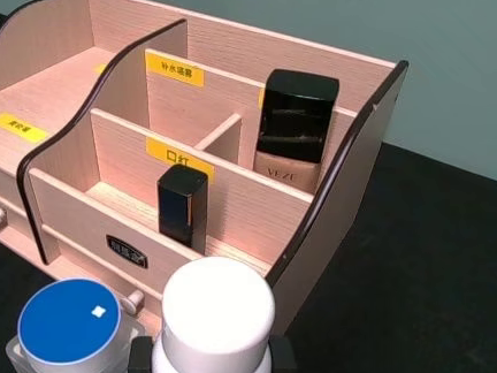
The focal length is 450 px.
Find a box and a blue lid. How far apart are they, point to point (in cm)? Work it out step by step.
Box: pixel (101, 86), depth: about 30.0 cm
Blue lid: pixel (68, 322), depth: about 23.6 cm
Gap in the image plane: about 14.1 cm
Depth gap = 30.0 - 23.6 = 6.4 cm
Distance = sqrt(gap in the image plane^2 + depth gap^2) = sqrt(14.1^2 + 6.4^2) = 15.5 cm
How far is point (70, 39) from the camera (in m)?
0.400
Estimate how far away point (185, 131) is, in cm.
34.1
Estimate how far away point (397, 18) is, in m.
0.399
